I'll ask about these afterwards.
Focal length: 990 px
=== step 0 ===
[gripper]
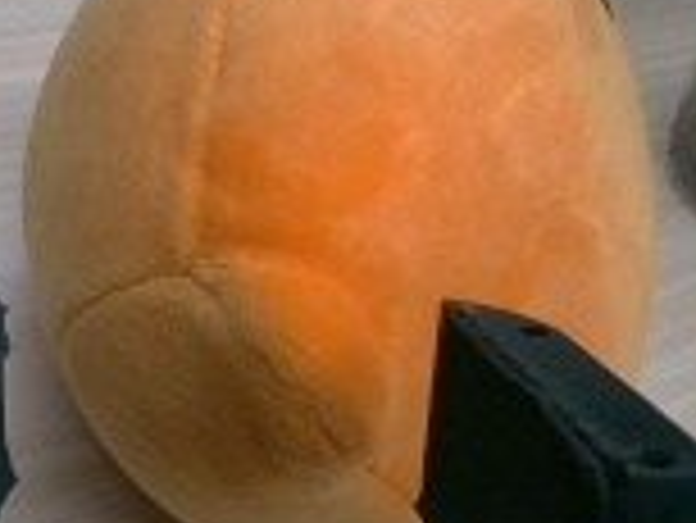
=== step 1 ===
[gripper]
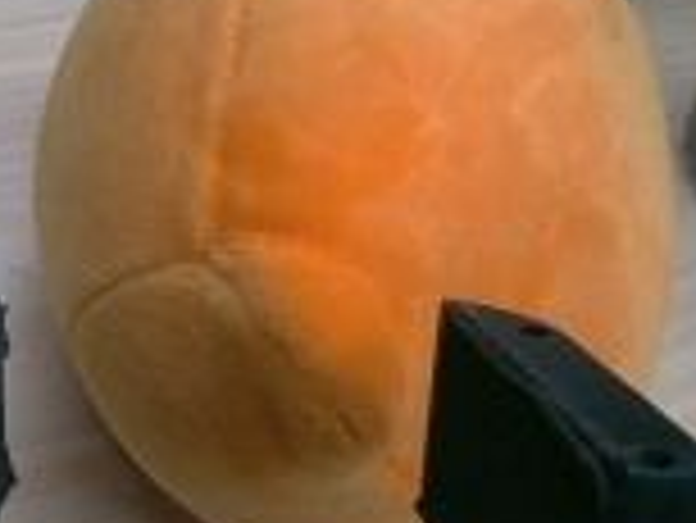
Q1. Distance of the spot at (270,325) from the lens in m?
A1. Somewhere near 0.127 m.

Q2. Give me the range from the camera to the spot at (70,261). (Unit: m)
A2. 0.138 m from the camera.

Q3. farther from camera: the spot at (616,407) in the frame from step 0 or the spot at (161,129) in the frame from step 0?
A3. The spot at (161,129) in the frame from step 0 is more distant.

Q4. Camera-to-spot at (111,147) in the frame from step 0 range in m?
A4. 0.141 m or so.

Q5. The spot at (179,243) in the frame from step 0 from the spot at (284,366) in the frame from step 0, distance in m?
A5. roughly 0.022 m

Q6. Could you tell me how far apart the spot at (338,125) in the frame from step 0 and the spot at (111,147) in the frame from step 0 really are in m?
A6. It's about 0.033 m.

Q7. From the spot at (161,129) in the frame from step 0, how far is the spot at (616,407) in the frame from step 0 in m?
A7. Best guess: 0.074 m.

